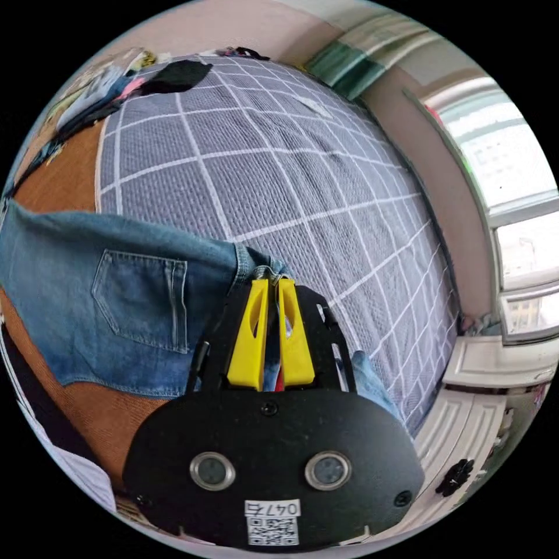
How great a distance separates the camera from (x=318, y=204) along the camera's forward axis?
34.8 centimetres

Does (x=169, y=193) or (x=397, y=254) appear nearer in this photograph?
(x=169, y=193)

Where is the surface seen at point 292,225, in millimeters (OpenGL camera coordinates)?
(23, 120, -317)

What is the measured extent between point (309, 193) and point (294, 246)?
144 mm

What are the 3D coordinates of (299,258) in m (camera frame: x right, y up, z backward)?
(0.036, 0.050, -0.315)

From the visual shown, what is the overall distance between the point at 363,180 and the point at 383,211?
0.129 m

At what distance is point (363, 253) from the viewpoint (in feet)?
1.306

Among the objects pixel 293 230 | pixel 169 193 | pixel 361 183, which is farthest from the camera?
pixel 361 183

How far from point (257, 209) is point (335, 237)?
19.0 cm

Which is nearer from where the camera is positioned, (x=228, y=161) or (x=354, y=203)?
(x=228, y=161)

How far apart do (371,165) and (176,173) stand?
684 millimetres

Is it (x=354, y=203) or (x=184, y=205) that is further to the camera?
(x=354, y=203)

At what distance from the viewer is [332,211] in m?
0.367

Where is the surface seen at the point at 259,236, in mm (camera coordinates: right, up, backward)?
(-37, 85, -285)

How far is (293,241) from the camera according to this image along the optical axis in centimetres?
31.4

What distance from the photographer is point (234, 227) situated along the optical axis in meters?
0.267

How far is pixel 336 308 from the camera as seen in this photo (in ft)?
1.116

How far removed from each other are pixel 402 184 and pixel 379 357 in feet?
2.857

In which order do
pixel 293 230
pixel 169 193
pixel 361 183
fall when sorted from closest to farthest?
pixel 169 193
pixel 293 230
pixel 361 183

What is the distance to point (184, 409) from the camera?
4.2 cm

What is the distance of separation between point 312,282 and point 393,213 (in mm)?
502

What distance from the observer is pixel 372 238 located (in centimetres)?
42.5

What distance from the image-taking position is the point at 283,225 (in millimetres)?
309
